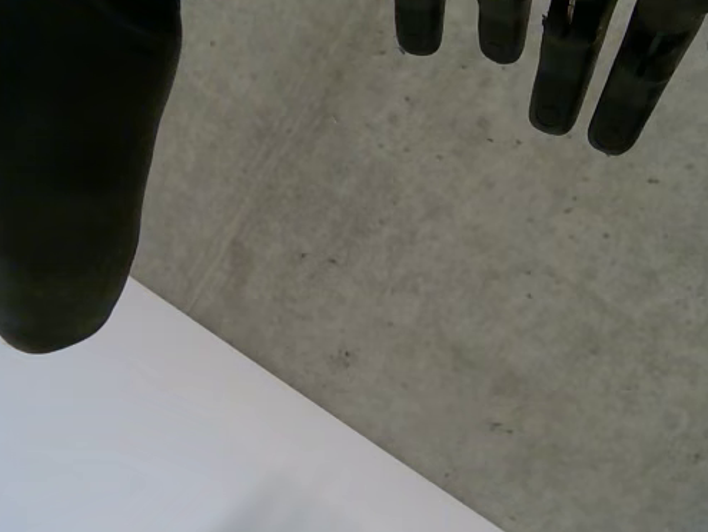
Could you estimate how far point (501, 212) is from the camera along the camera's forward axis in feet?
2.134

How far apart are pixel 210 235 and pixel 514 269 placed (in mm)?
384

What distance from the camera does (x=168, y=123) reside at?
2.430 ft

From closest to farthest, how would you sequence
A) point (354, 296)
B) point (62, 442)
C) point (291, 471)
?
point (62, 442)
point (291, 471)
point (354, 296)

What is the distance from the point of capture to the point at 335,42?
67.7 centimetres

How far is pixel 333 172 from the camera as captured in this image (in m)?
0.693

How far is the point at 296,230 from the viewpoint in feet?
2.335

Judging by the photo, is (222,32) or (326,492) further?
(222,32)

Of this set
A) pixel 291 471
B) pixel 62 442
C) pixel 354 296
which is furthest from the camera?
pixel 354 296

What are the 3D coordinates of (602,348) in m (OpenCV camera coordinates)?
(0.290, 0.096, 0.638)

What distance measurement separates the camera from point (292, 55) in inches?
27.21

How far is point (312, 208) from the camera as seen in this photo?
2.311 feet

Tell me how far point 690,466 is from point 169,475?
0.568m

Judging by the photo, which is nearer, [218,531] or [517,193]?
[218,531]

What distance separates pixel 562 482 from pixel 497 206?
0.343 meters

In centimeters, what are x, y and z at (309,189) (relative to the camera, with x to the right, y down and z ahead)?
(-5.4, -9.4, 70.3)

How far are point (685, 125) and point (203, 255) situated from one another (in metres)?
0.594

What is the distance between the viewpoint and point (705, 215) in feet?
1.959

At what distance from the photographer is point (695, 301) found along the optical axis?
60.8 centimetres

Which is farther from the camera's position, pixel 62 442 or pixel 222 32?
pixel 222 32

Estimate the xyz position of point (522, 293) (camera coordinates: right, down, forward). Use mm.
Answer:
(199, 33, 653)

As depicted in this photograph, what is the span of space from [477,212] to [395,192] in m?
0.100

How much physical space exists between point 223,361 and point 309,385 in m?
0.112
